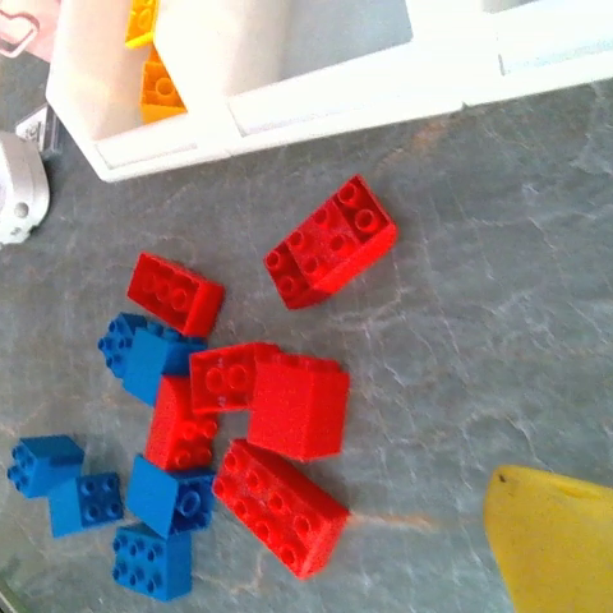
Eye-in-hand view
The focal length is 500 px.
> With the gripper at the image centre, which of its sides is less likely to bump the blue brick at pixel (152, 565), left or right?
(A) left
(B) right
B
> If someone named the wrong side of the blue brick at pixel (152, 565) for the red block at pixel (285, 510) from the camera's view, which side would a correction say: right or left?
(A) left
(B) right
B
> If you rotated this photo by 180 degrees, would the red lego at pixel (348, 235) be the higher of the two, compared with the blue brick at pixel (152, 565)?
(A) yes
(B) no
B
